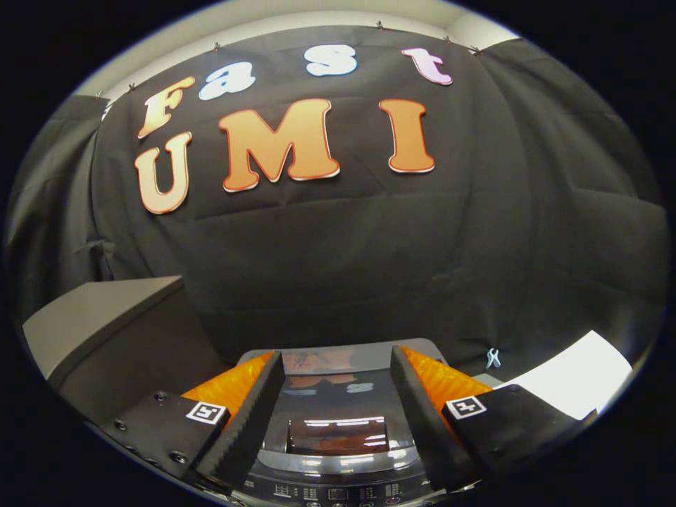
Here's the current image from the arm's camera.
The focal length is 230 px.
(1) Depth to the small pale clip seen at (493, 358), please.
Solution: Looks like 35.8 inches.
(2) does pixel (420, 105) sit further than 10 inches away from the lens
Reply YES or NO.
Solution: YES
(3) which one closer to camera, pixel (198, 356) or pixel (234, 328)?
Solution: I'd say pixel (198, 356).
(4) What depth does the camera see pixel (196, 284) at?
Solution: 29.2 inches, roughly.
(5) Estimate depth: pixel (269, 313).
Solution: About 30.5 inches.
